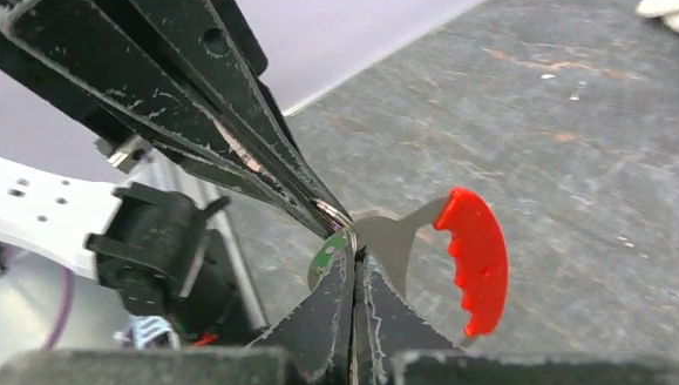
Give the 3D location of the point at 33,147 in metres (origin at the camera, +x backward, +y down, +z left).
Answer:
(-0.653, -0.057, 0.385)

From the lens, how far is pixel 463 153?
51.6 cm

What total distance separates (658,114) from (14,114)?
705 mm

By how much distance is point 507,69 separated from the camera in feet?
1.885

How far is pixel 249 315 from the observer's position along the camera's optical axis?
1.561ft

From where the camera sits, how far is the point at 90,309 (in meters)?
0.558

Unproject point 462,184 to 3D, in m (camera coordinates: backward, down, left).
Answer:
(-0.489, -0.007, -0.120)

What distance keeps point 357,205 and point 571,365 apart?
0.490m

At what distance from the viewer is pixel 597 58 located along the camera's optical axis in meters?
0.536

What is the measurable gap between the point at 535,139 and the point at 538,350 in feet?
0.718

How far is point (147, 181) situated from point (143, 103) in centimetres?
55.5

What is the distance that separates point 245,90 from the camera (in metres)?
0.167

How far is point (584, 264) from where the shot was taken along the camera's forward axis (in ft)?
1.289

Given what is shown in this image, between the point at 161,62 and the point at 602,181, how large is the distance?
1.309 ft

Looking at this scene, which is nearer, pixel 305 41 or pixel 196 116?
pixel 196 116

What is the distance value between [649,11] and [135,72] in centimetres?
55.4

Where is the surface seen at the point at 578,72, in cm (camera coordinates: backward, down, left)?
(-53.2, -12.9, -25.6)

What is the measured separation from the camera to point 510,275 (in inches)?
16.13

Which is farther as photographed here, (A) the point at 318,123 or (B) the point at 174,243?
(A) the point at 318,123

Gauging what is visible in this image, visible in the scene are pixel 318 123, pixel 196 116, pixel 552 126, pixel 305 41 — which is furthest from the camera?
pixel 305 41

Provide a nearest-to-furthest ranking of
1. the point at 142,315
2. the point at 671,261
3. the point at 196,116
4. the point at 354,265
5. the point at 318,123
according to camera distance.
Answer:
the point at 354,265 < the point at 196,116 < the point at 671,261 < the point at 142,315 < the point at 318,123

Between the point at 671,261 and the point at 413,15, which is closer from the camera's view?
the point at 671,261

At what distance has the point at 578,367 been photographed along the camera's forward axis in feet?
0.105
